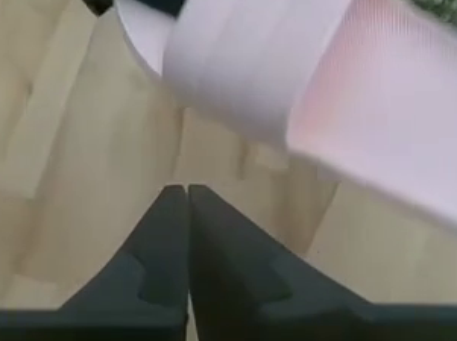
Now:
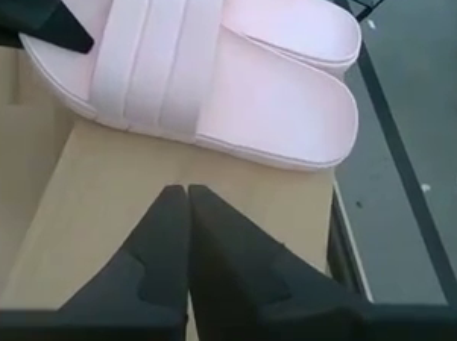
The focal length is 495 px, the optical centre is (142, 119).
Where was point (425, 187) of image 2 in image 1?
out of view
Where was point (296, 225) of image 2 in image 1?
out of view
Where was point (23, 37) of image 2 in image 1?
moved
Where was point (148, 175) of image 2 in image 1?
[392, 261]
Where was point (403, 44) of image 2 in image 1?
out of view
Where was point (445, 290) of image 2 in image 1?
out of view
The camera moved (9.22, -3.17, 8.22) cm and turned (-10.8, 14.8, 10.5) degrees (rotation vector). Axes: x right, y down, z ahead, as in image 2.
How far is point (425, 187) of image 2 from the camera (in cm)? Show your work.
In image 1: out of view, so can't triangulate
Depth: about 172.3 cm
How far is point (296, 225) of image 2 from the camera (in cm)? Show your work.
In image 1: out of view, so can't triangulate
Depth: about 34.7 cm
